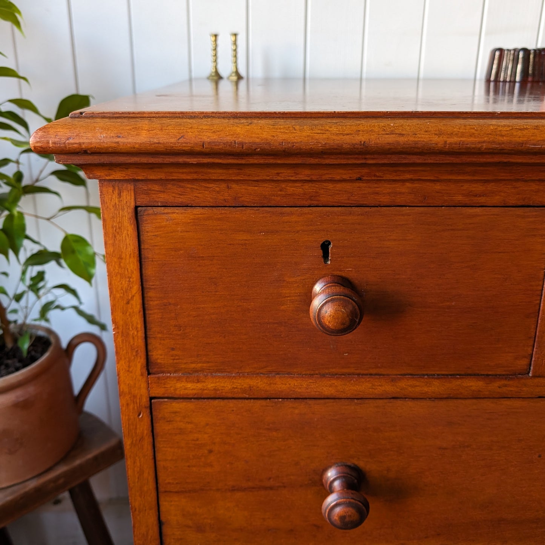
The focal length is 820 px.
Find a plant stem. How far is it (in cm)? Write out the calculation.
Position in the image: (46, 220)
Endpoints: (23, 211), (68, 231)
Span in pixels = sqrt((68 - 23)**2 + (231 - 211)**2) = 49 px
True span ~ 7.0 cm
Distance = focal length * true span / span in pixels = 820 * 7.0 / 49 = 117.1 cm
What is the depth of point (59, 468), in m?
1.096
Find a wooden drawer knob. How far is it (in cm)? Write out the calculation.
Position in the image: (344, 497)
Endpoints: (341, 463), (347, 529)
Span in pixels = sqrt((347 - 341)**2 + (529 - 463)**2) = 66 px
True span ~ 6.5 cm
Distance = focal length * true span / span in pixels = 820 * 6.5 / 66 = 80.8 cm
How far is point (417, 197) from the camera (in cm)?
76.0
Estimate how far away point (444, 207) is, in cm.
76.2
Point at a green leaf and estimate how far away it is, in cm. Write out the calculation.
Position in the image: (79, 256)
Endpoints: (67, 234), (90, 282)
Span in pixels = sqrt((90 - 67)**2 + (282 - 234)**2) = 53 px
True span ~ 6.7 cm
Distance = focal length * true span / span in pixels = 820 * 6.7 / 53 = 103.7 cm
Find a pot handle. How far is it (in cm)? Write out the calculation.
Position in the image: (95, 366)
Endpoints: (79, 414), (89, 333)
Span in pixels = sqrt((89 - 79)**2 + (414 - 333)**2) = 82 px
True span ~ 11.7 cm
Distance = focal length * true span / span in pixels = 820 * 11.7 / 82 = 117.0 cm
